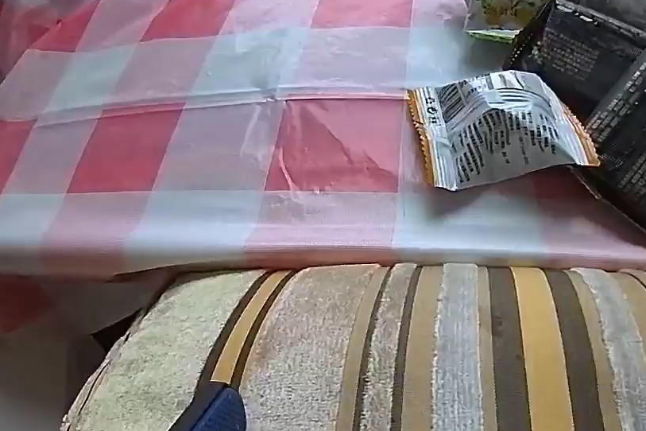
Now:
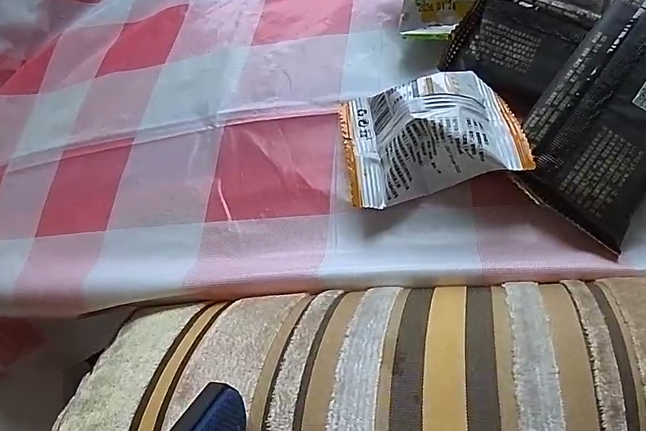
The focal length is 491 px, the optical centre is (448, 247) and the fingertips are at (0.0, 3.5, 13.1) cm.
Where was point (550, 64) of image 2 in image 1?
[606, 75]
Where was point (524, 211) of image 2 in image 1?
[582, 206]
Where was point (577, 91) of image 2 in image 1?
[635, 100]
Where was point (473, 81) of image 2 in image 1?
[538, 82]
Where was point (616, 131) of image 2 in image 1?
out of view
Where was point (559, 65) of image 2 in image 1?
[617, 77]
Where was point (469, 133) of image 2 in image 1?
[543, 127]
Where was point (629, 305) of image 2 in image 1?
out of view
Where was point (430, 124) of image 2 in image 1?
[506, 115]
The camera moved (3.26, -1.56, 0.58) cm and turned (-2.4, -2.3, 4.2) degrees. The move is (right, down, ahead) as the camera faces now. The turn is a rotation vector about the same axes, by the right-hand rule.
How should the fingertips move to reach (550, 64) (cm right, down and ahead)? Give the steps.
Match in image 1: (606, 75)
Lens distortion: too large to triangulate
Estimated depth ~ 20.2 cm
Right of the camera ~ 4.5 cm
Down from the camera ~ -8.0 cm
Offset = (right, down, depth) - fingertips = (4.5, -8.0, 20.2) - (0.0, 3.5, 13.1) = (4.5, -11.5, 7.1) cm
Is that point where the fingertips would close? no
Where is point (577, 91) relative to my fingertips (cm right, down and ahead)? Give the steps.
Match in image 1: (635, 100)
Lens distortion: too large to triangulate
Estimated depth ~ 18.3 cm
Right of the camera ~ 5.1 cm
Down from the camera ~ -6.2 cm
Offset = (right, down, depth) - fingertips = (5.1, -6.2, 18.3) - (0.0, 3.5, 13.1) = (5.1, -9.7, 5.2) cm
Is that point where the fingertips would close? no
